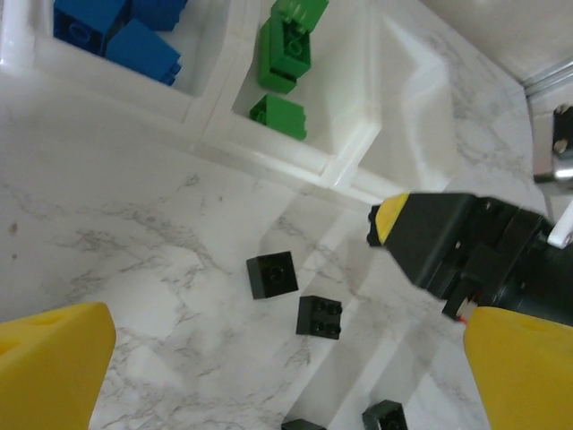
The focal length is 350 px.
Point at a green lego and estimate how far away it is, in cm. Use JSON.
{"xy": [275, 112], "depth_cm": 29.1}
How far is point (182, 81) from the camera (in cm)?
28.6
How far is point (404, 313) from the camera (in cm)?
36.4
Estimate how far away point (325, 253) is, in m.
0.328
